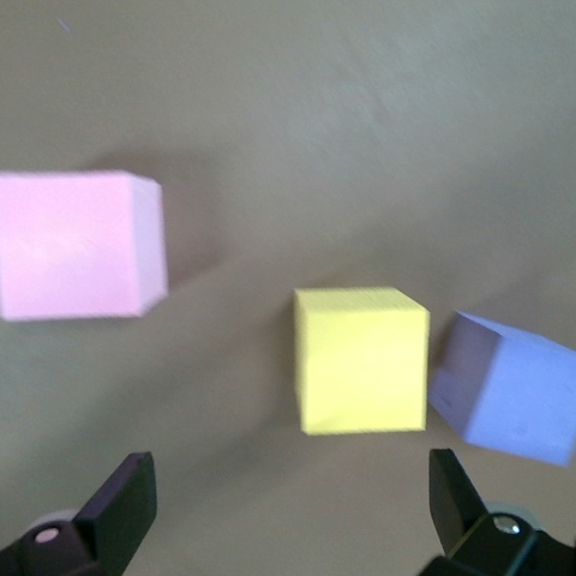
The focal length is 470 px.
In the direction the gripper is pointing, how far off is the loose pink block @ (69, 243)? Approx. 4.4 centimetres.
In the direction the gripper is pointing, how far off is the purple block @ (517, 384)? Approx. 7.2 centimetres.
In the direction the gripper is pointing, how far off is the loose yellow block @ (359, 357)? Approx. 6.0 centimetres.
Is the gripper lined up with the purple block @ (517, 384) to within 5 centimetres? Write 1 for yes and 0 for no. 0
Could you tell me how far to the left or right the loose yellow block @ (359, 357) is from the fingers? 2.9 centimetres right.
what in-plane offset gets the end effector aligned with the loose pink block @ (69, 243) in the wrist cam view 9.8 centimetres left, then 7.5 centimetres up.
